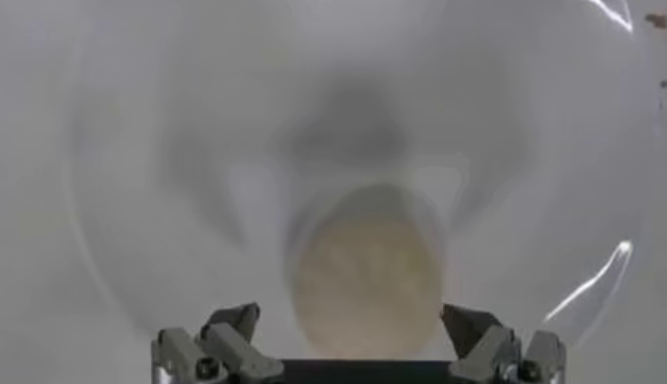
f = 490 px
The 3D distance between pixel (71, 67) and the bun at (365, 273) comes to 7.7 inches.
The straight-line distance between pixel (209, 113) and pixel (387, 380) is 6.8 inches.
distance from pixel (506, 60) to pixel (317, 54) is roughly 4.2 inches
